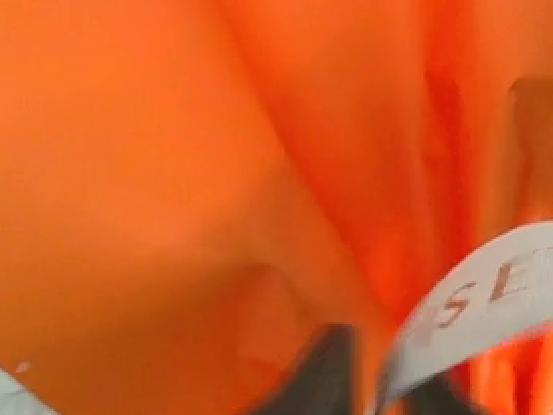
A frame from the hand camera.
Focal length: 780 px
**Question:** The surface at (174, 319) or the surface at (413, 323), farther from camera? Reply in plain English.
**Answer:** The surface at (174, 319).

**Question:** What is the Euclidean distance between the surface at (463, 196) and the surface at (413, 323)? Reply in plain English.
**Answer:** About 0.104 m, straight-line.

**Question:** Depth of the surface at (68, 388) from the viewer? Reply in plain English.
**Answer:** 0.168 m from the camera.

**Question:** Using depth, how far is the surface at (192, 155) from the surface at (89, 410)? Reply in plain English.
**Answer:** Best guess: 0.060 m.

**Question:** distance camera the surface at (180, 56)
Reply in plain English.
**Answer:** It's roughly 0.184 m from the lens.

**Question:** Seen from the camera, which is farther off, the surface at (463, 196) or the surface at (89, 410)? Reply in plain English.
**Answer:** The surface at (463, 196) is farther.

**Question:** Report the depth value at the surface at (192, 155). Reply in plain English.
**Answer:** I'd estimate 0.178 m.

